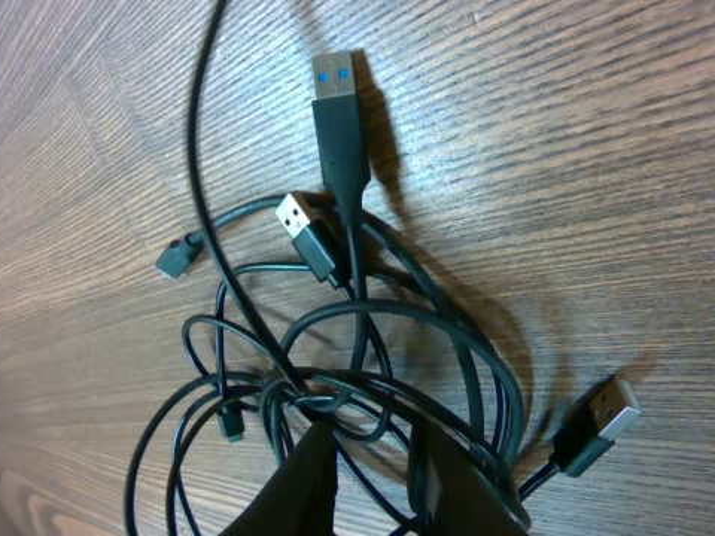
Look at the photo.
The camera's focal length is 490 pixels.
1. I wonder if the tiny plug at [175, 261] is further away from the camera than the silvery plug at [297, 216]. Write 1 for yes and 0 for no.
1
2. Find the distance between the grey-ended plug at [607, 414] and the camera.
about 13 cm
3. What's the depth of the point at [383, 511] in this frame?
about 21 cm
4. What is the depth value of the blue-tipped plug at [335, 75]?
about 14 cm
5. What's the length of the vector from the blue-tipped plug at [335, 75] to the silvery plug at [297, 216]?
about 4 cm
